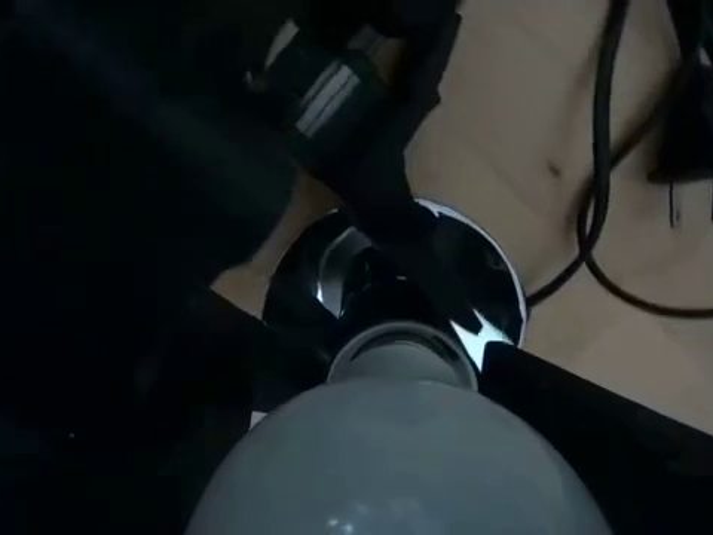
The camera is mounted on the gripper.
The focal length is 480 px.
For this image, determine the depth of the spot at pixel 394,170. Round it. Answer in a sentence. Answer: The spot at pixel 394,170 is at a depth of 0.12 m.
Please determine how far apart the spot at pixel 502,248 and the spot at pixel 207,213 are. Round it. Answer in a sentence. Answer: The Euclidean distance from the spot at pixel 502,248 to the spot at pixel 207,213 measures 0.16 m.
What depth would a depth sensor at the camera report for the spot at pixel 669,297? Round it. Answer in a sentence. Answer: Looking through the camera, the spot at pixel 669,297 is about 0.19 m away.
Is the spot at pixel 621,406 more in the foreground than the spot at pixel 654,170? (yes/no) Answer: yes
The spot at pixel 207,213 — depth? Round it. Answer in a sentence. Answer: From where the picture was taken, the spot at pixel 207,213 is about 0.05 m away.
the depth at the spot at pixel 591,317? Round it. Answer in a sentence. Answer: The range from the camera to the spot at pixel 591,317 is 0.19 m.
How far is the spot at pixel 394,170 to the spot at pixel 621,406? Round it. Answer in a sentence. Answer: Measured point to point, the spot at pixel 394,170 and the spot at pixel 621,406 are 0.07 m apart.
